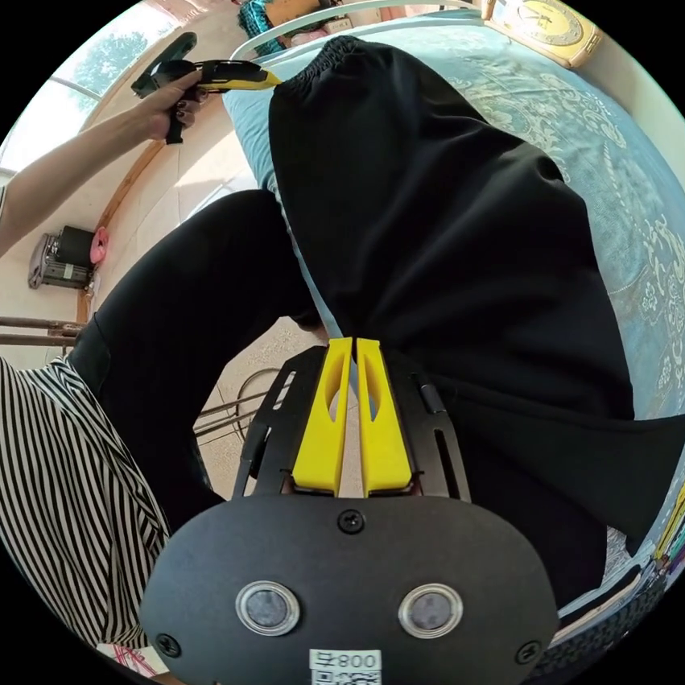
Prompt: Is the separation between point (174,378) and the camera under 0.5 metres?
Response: Yes.

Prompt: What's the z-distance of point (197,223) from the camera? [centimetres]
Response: About 23.5 centimetres.

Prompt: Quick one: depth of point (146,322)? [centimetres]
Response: The camera is 20.5 centimetres from point (146,322).

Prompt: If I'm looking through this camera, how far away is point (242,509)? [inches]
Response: Somewhere near 1.7 inches.

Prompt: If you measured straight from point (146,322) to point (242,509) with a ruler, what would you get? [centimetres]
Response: My estimate is 26.8 centimetres.

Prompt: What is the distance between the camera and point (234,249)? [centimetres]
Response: The depth is 25.9 centimetres.

